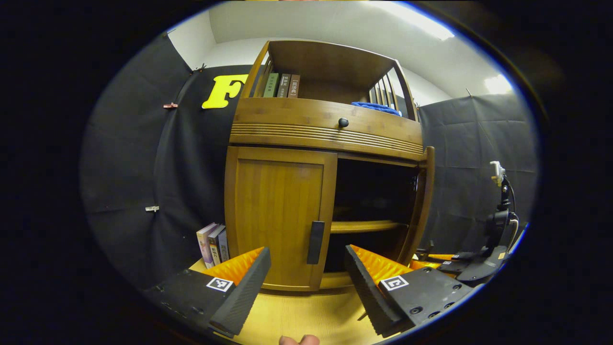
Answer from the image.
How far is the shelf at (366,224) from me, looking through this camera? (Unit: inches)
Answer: 17.0 in
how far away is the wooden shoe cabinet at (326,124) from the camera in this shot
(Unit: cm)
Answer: 36.5 cm
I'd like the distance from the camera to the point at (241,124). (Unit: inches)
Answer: 13.8 in
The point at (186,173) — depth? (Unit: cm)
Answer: 71.4 cm
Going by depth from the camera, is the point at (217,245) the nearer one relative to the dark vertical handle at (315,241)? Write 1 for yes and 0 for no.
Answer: 0
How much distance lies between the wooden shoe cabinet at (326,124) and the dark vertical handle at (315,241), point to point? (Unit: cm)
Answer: 33.7 cm
